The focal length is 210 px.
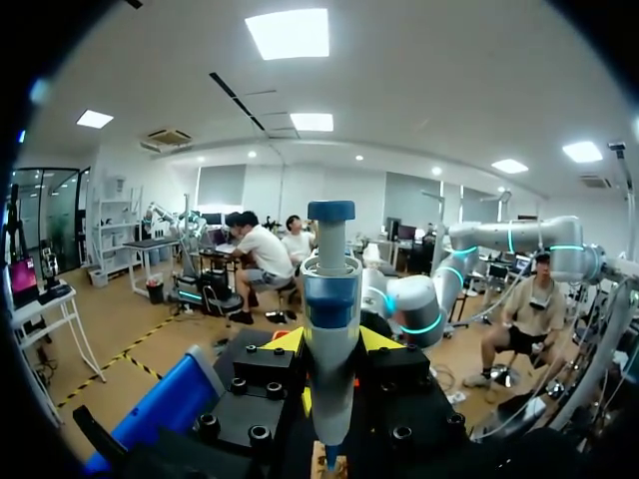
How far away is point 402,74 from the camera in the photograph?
4.521ft

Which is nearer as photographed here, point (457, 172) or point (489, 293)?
point (489, 293)

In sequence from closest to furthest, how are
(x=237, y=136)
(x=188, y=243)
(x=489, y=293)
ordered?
1. (x=188, y=243)
2. (x=489, y=293)
3. (x=237, y=136)

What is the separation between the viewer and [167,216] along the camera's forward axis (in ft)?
6.793

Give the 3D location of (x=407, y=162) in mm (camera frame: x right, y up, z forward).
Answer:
(1650, 1838, 3986)

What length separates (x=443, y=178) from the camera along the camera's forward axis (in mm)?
4698

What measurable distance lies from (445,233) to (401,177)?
3.693m

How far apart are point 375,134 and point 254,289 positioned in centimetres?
296.6

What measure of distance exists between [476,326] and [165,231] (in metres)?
5.015

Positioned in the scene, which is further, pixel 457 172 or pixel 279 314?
pixel 457 172

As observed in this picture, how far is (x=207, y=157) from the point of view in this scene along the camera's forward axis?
4.093m

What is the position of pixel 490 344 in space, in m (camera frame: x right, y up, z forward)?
(1.241, -0.735, 1.156)

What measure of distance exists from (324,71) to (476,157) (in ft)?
10.382

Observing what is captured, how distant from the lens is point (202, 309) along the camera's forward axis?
7.364 feet

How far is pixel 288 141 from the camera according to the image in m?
3.468

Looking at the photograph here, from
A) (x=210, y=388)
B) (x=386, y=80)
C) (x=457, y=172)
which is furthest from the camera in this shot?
(x=457, y=172)

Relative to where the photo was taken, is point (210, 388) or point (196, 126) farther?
point (196, 126)

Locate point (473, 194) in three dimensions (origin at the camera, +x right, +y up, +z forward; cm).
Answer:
(438.2, 168.1, 520.6)

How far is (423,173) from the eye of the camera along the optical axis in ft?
15.275

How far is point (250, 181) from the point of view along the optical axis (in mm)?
5274

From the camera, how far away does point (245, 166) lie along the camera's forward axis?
5200mm

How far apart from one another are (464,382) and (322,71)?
3078mm

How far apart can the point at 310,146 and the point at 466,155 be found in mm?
2978
